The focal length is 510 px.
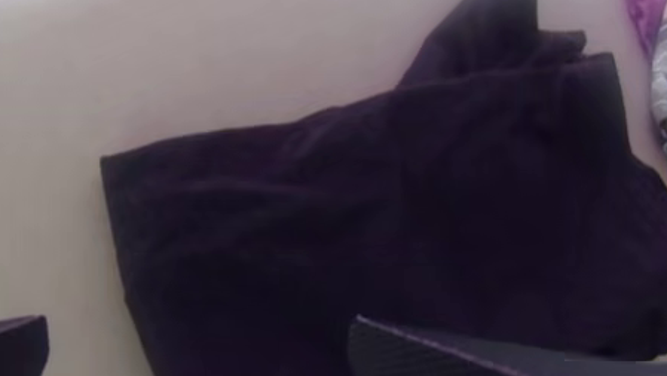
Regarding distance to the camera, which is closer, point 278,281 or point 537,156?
point 278,281

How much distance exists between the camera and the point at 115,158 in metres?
0.224

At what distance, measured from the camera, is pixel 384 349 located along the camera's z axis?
3.81 inches

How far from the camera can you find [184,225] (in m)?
0.216

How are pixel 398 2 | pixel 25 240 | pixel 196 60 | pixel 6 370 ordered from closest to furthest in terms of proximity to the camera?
pixel 6 370 → pixel 25 240 → pixel 196 60 → pixel 398 2

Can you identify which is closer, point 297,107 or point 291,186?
point 291,186

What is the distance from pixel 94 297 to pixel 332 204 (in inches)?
4.67

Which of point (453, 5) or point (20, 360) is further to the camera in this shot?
point (453, 5)

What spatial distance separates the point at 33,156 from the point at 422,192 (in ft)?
0.650

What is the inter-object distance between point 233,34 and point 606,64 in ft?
0.859

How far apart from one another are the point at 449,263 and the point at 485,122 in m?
0.083

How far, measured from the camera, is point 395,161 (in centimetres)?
25.8

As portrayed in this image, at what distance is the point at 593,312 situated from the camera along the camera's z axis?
266mm

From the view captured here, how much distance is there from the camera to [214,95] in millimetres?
267

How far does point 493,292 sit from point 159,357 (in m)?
0.171

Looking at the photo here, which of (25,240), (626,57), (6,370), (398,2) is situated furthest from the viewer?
(626,57)

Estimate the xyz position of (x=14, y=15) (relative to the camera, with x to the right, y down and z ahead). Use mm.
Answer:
(-179, -104, 244)

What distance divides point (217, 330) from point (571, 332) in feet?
0.636

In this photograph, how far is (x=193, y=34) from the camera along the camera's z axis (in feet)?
0.903

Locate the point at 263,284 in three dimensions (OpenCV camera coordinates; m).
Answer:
(-0.029, 0.042, 0.217)

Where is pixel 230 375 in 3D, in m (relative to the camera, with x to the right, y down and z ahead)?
(-0.041, 0.080, 0.206)

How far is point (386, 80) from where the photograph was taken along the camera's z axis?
0.307 m

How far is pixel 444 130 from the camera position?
272mm
